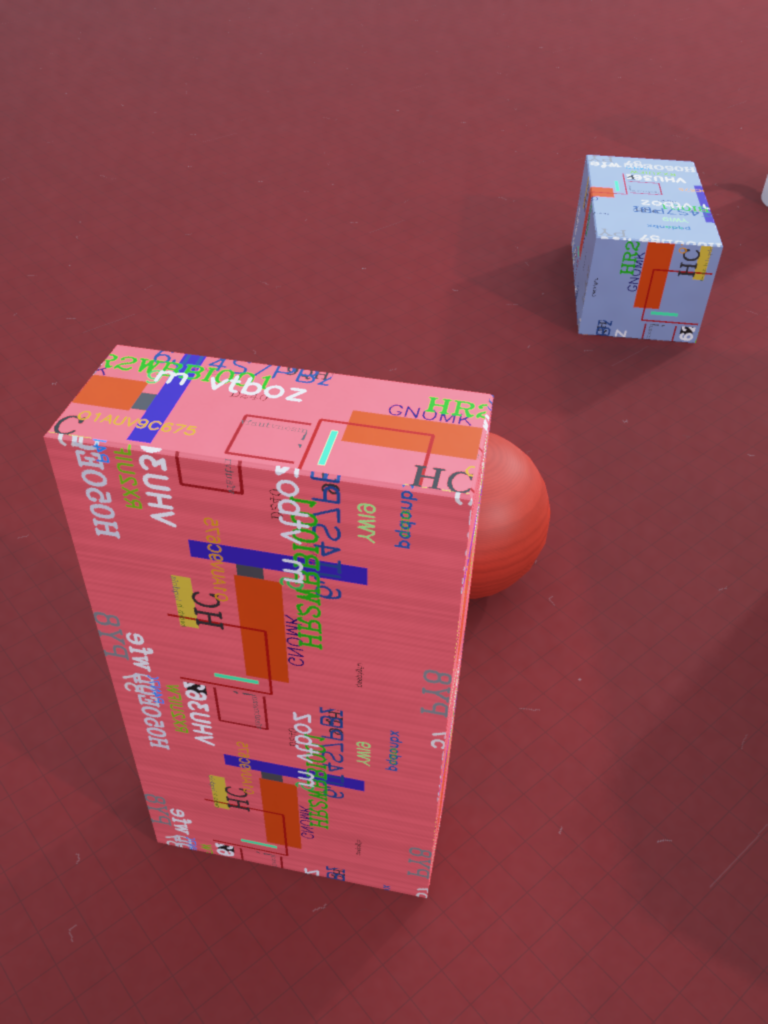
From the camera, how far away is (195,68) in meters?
0.922

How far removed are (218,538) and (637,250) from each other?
15.40 inches

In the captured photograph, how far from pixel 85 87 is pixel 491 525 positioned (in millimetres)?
740

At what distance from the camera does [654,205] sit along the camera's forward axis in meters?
0.546

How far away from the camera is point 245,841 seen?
29.2 cm

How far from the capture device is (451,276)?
0.606 meters

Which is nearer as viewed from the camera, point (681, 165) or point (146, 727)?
point (146, 727)

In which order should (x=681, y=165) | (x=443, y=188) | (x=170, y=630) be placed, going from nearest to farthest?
1. (x=170, y=630)
2. (x=681, y=165)
3. (x=443, y=188)

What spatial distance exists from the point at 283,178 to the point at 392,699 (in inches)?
23.11

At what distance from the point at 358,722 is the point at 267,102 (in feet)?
2.491

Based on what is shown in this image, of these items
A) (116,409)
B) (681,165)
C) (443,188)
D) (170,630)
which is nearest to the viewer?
(116,409)

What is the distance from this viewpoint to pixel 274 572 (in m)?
0.206

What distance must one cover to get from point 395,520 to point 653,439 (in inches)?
12.72

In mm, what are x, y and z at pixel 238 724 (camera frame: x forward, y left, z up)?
(249, 39, -58)

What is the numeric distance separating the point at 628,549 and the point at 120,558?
265mm

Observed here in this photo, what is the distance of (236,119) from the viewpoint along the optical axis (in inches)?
32.14

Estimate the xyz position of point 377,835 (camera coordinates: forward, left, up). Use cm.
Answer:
(27.3, 0.2, -9.6)

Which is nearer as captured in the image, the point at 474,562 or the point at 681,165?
the point at 474,562

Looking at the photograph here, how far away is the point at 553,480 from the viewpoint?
0.451m

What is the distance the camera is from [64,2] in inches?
43.32

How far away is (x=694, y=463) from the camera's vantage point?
0.463m

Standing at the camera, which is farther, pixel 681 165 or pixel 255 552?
pixel 681 165

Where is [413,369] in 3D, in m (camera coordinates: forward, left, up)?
(0.522, -0.017, 0.081)
